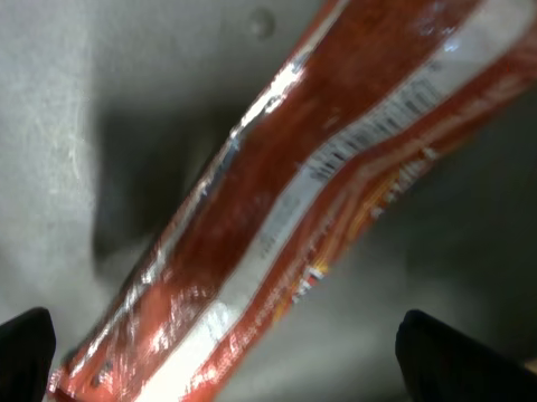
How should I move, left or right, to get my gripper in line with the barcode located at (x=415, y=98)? Right.
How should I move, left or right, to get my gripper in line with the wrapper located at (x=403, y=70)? Right.
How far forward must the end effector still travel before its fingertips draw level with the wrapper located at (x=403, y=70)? 0.9 inches.
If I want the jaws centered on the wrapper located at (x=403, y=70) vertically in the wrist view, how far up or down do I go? 2.4 inches up.
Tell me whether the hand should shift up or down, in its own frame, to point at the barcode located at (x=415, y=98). Up.
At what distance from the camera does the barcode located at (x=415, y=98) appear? 3.5 inches.
